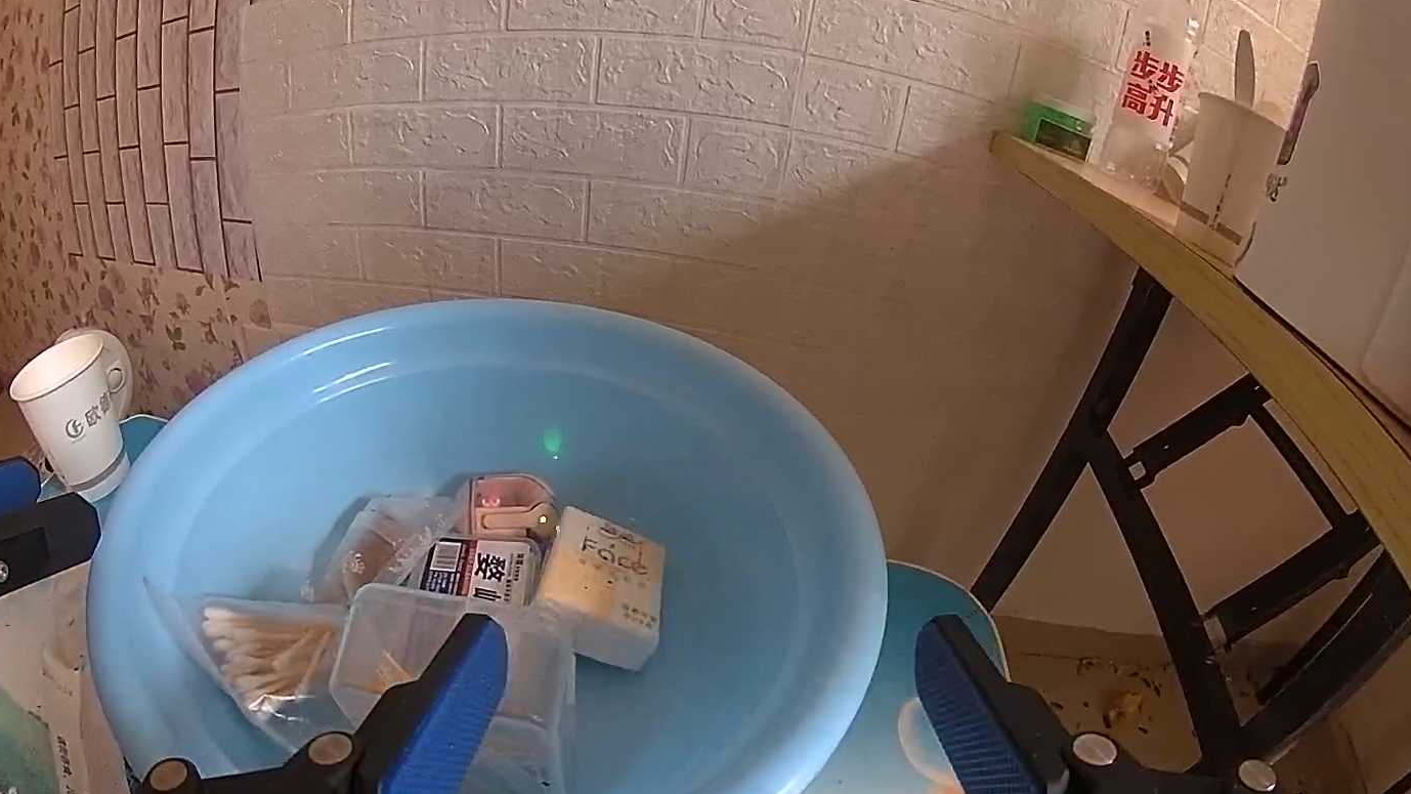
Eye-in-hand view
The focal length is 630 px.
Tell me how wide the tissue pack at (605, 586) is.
About 0.047 metres.
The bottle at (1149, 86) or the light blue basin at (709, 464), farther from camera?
The bottle.
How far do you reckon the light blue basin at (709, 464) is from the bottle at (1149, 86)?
About 0.494 metres.
